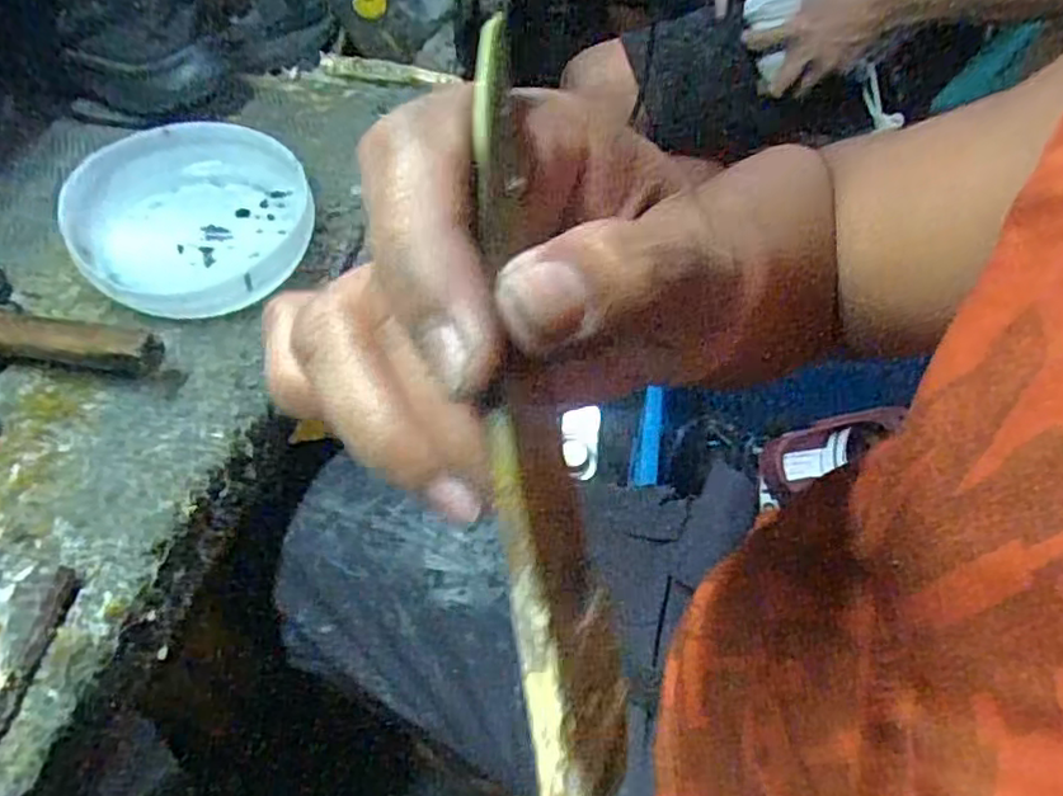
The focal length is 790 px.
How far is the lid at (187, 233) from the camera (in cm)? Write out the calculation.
Edge pixels: (57, 220), (315, 220)
Actual span ≈ 16.7 cm
Span in pixels = 315 - 57 = 258 px
Distance from the camera = focal length × actual span / span in pixels = 790 × 16.7 / 258 = 51.1 cm
